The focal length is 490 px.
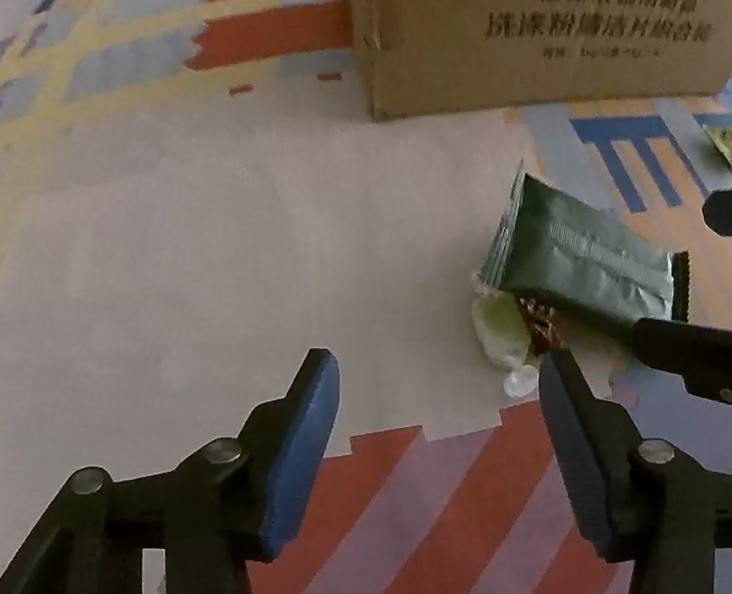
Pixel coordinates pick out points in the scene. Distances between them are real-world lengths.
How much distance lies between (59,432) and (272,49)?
0.762ft

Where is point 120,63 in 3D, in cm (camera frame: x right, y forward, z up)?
(-17.0, 26.6, 14.6)

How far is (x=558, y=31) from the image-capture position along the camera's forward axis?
0.585ft

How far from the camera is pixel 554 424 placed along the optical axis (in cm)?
10.4

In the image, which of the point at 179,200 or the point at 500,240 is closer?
the point at 500,240

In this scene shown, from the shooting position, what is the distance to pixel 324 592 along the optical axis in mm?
137

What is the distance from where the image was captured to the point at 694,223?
18.8cm

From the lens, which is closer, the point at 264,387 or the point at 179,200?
the point at 264,387

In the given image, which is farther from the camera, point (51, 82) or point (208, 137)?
point (51, 82)

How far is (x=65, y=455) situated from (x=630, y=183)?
0.899 ft

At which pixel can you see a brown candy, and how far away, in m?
(543, 330), 0.158 m

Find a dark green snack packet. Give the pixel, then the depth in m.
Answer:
[587,261], 0.153 m

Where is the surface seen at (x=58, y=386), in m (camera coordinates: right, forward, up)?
(-0.129, 0.172, -0.041)

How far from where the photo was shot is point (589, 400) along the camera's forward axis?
0.09 m

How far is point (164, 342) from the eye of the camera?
0.18m

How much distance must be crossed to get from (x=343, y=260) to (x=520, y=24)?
12.4 centimetres

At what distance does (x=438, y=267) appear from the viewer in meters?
0.19

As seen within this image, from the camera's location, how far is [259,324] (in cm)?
18.0

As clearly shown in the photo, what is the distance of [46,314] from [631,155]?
290 mm
